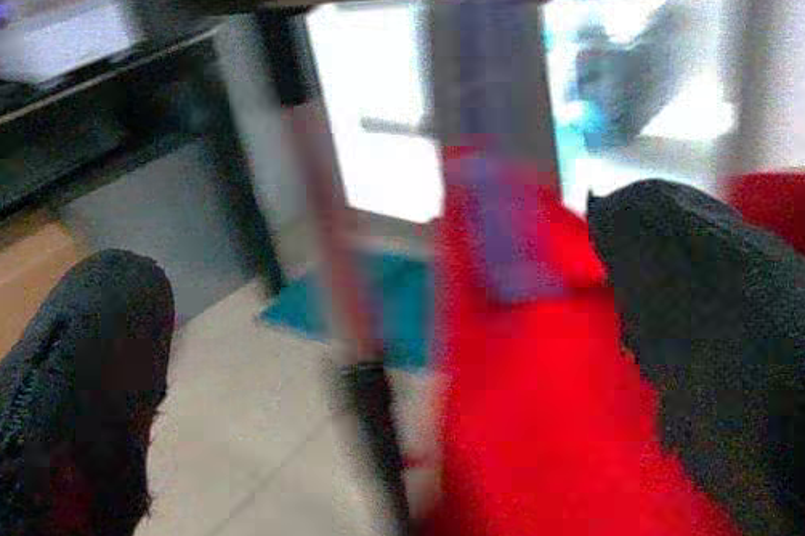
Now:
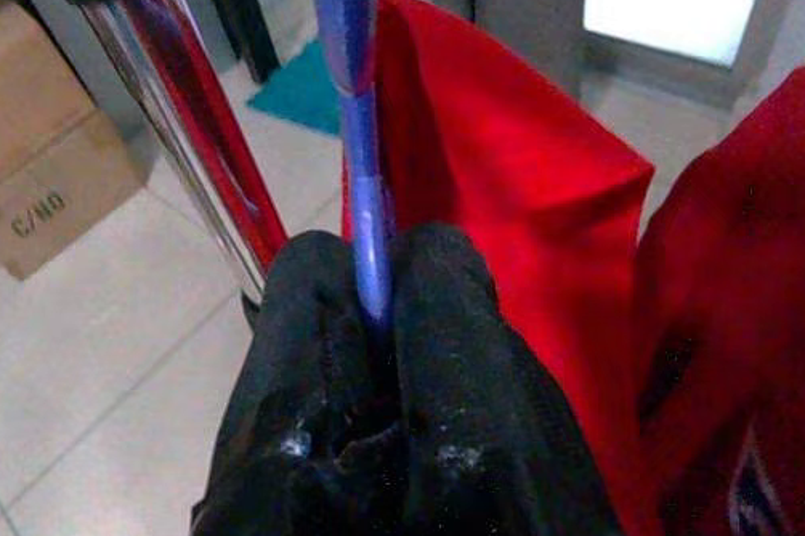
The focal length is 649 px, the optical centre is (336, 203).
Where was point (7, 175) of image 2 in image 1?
hidden
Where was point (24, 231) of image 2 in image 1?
hidden
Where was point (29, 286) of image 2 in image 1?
hidden
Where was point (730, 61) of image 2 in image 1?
hidden
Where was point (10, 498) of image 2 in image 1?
out of view
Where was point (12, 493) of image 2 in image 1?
out of view
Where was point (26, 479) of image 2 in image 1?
out of view
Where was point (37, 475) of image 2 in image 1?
out of view
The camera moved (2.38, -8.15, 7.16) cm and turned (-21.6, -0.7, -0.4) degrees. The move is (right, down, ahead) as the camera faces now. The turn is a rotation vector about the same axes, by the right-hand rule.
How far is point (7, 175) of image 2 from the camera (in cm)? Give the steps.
Same point in image 1: hidden, so can't triangulate
Estimated depth ≈ 112.2 cm
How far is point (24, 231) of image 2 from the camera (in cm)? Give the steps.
Same point in image 1: hidden, so can't triangulate
Estimated depth ≈ 119.0 cm
